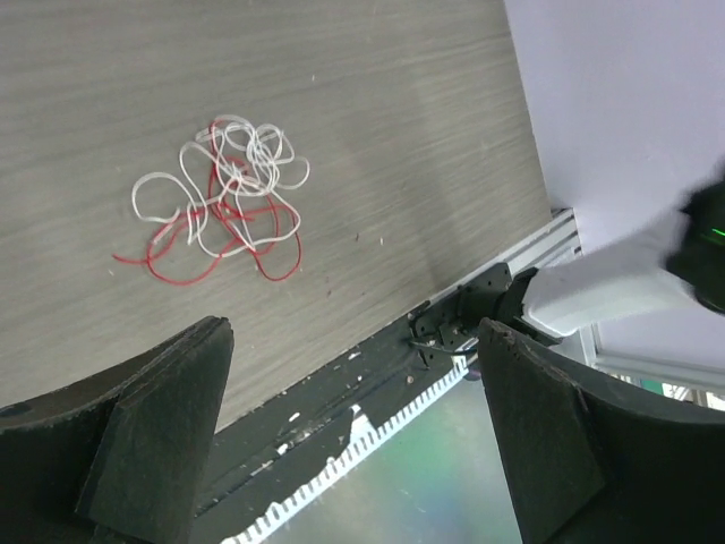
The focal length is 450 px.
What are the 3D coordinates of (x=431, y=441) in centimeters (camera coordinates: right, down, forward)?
(8.9, 21.9, 58.2)

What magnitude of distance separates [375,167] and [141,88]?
0.25m

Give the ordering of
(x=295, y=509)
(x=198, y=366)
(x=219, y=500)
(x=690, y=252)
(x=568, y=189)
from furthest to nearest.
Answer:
(x=568, y=189)
(x=295, y=509)
(x=219, y=500)
(x=690, y=252)
(x=198, y=366)

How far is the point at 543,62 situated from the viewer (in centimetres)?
68.9

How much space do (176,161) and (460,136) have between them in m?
0.38

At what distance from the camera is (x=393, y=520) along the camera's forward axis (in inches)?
21.54

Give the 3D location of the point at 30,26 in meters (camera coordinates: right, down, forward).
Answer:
(-0.250, -0.186, 0.331)

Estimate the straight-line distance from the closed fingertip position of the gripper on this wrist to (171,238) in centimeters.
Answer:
29.8

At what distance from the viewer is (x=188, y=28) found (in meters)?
0.40

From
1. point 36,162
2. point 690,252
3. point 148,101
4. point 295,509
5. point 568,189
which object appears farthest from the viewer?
point 568,189

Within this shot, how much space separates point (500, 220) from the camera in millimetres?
661

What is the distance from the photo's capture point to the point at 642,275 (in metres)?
0.33

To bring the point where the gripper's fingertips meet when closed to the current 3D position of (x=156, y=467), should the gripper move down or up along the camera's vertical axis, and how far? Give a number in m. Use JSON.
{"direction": "down", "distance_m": 0.023}

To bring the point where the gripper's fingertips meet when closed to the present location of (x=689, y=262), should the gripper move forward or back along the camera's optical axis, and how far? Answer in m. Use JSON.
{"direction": "forward", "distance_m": 0.130}

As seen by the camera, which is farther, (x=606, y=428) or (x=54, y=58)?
(x=54, y=58)

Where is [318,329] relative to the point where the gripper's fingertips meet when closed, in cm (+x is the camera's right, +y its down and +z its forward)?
(-4.5, 4.1, 33.4)

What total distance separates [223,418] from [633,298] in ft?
1.23

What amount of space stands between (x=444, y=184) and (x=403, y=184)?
0.07m

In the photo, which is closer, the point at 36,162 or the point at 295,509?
the point at 36,162

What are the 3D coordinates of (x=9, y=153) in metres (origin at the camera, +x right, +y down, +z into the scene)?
(-0.262, -0.089, 0.325)

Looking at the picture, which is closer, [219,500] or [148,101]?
[148,101]

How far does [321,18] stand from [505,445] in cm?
48.7

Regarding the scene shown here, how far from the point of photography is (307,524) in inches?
18.73

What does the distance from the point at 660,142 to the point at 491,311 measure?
0.36 meters

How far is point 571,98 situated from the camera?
2.252 feet

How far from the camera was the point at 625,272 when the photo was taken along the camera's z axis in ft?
1.15

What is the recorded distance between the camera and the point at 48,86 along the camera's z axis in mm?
338
